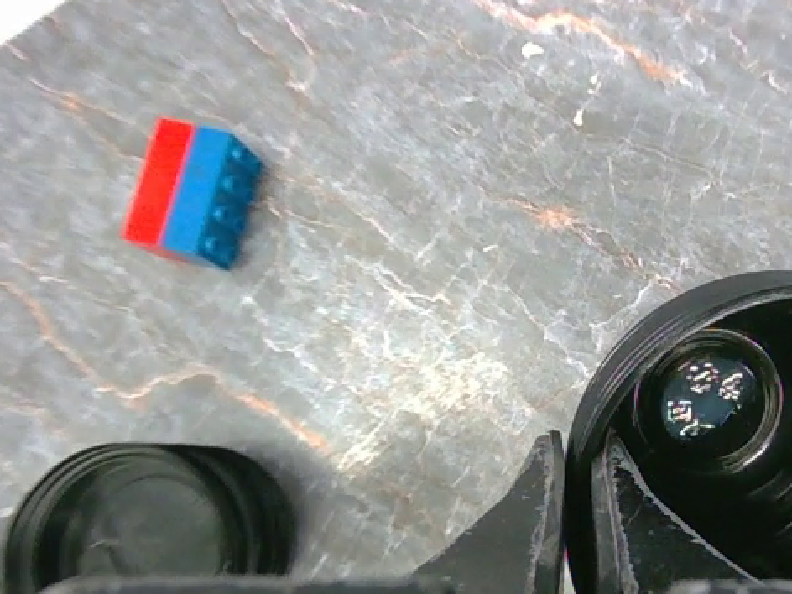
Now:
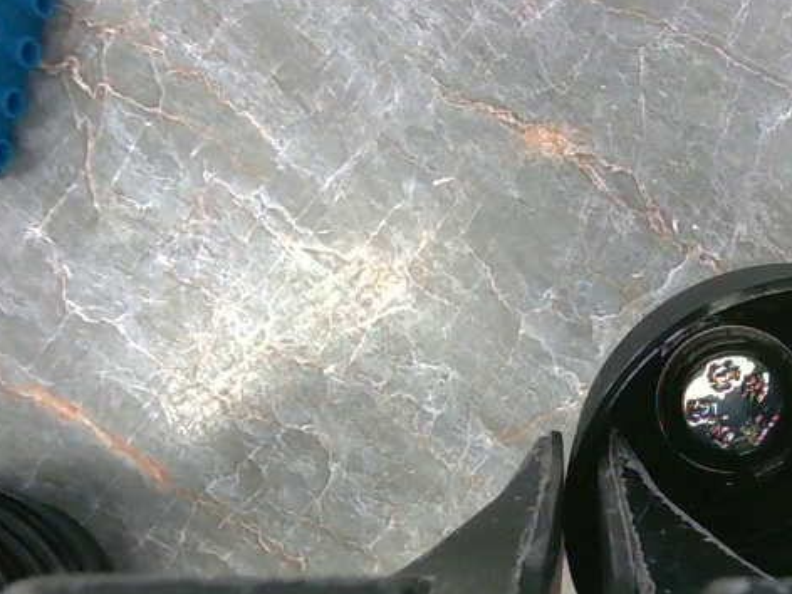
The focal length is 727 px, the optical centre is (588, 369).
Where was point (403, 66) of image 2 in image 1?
[462, 182]
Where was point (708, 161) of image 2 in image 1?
[658, 221]
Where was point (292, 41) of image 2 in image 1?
[395, 174]
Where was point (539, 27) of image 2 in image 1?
[544, 151]
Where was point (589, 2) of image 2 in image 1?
[574, 133]
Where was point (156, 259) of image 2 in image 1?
[317, 310]
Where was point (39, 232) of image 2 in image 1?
[250, 299]
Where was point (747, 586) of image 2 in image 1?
on the gripper
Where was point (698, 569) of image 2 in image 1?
on the gripper
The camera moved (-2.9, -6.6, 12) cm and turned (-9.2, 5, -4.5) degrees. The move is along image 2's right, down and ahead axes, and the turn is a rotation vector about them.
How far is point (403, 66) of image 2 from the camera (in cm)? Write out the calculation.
In image 1: (462, 182)
Lens distortion: small
With the camera's turn undone = (462, 182) rotated by (9.2, -5, 4.5) degrees = (407, 33)
Parallax in y = 33 - 66 = -33 px
Pixels from centre = 33 - 369 = -336 px
Depth = (focal length * move down - pixels from centre * move ahead) / parallax = (727 * (-6.6) - (-336) * 12) / (-33) = (-4798.2 - (-4032)) / (-33) = -766.2 / (-33) = 23.2 cm
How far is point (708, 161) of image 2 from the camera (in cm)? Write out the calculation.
In image 1: (658, 221)
Lens distortion: small
With the camera's turn undone = (658, 221) rotated by (9.2, -5, 4.5) degrees = (613, 99)
Parallax in x = 613 - 708 = -95 px
Pixels from centre = 613 - 588 = 25 px
Depth = (focal length * move right - pixels from centre * move ahead) / parallax = (727 * (-2.9) - 25 * 12) / (-95) = (-2108.3 - 300) / (-95) = -2408.3 / (-95) = 25.4 cm
